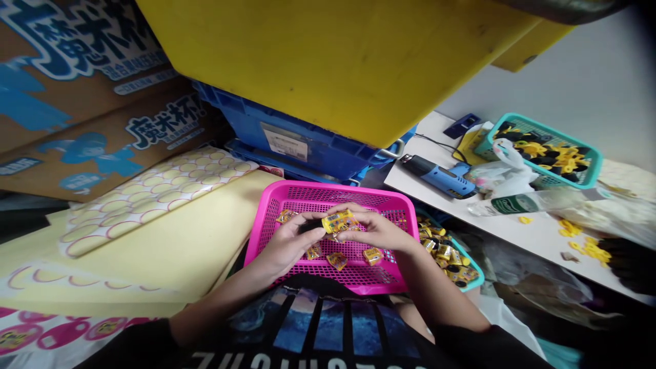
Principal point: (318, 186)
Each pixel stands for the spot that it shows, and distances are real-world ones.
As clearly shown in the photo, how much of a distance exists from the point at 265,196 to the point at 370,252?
0.319 m

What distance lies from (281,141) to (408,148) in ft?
1.687

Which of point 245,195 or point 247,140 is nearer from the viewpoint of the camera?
point 245,195

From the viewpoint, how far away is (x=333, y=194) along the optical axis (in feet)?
1.293

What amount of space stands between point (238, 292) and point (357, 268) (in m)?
0.268

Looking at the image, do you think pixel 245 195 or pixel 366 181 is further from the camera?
pixel 366 181

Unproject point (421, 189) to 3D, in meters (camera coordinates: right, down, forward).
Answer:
(0.335, 0.013, 0.521)

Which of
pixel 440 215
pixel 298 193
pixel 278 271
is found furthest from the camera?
pixel 440 215

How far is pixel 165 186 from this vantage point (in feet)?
1.322

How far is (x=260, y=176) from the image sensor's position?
452 millimetres

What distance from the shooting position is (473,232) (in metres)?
0.678

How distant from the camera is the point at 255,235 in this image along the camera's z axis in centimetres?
29.2

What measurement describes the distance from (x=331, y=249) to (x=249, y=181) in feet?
1.028

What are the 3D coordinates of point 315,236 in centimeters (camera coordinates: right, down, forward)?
(-0.4, 9.0, 22.0)

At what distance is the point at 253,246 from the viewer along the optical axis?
283mm

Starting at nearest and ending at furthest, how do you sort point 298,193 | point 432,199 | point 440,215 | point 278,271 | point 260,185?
point 278,271 < point 298,193 < point 260,185 < point 432,199 < point 440,215

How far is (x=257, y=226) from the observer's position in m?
0.297

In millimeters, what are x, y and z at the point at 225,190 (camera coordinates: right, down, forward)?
(-228, 14, 393)

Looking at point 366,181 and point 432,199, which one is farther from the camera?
point 366,181

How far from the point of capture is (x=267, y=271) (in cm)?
21.1

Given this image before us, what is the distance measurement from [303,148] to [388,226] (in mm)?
273

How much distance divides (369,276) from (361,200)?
22.4 cm

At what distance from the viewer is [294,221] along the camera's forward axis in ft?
0.834
